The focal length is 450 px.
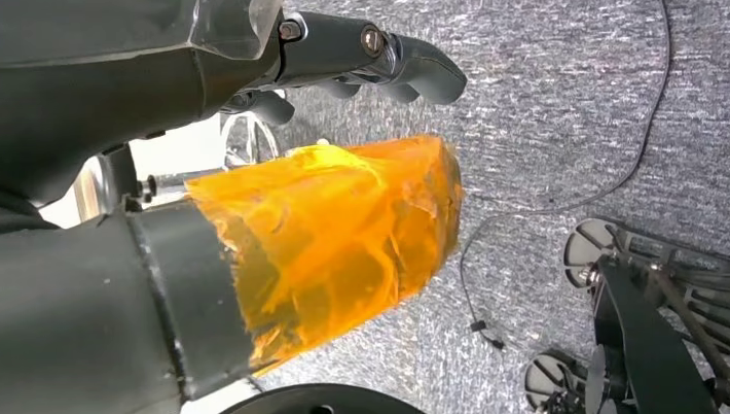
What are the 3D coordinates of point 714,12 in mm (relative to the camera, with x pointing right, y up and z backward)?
(308, 172, -408)

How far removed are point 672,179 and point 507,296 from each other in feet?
0.80

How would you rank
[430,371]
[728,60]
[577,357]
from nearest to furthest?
[728,60] < [577,357] < [430,371]

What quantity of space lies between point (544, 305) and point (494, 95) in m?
0.27

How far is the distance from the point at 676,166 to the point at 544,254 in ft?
0.56

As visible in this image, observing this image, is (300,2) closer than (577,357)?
No

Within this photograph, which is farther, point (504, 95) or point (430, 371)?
point (430, 371)

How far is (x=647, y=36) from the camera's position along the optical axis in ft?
1.46

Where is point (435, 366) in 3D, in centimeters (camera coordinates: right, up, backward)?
(11.4, -25.9, -73.3)

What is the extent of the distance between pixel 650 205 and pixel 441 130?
0.892 ft

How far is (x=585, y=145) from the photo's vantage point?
0.50 m

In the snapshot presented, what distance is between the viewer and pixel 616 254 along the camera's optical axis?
0.47m

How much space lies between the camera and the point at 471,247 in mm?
638

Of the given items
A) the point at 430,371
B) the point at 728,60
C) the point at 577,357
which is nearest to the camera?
the point at 728,60

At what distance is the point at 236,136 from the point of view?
1.04m

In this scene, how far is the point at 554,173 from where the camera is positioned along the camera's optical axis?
0.53 metres

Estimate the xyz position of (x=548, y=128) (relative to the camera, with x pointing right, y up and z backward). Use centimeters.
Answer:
(21.2, 9.2, -52.9)

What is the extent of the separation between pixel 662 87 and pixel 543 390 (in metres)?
0.38

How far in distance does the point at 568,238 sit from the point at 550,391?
20.1 cm

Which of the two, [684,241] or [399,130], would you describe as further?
[399,130]

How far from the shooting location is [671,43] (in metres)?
0.43

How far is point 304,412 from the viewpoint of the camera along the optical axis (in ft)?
0.51

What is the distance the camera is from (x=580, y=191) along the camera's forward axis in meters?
0.52
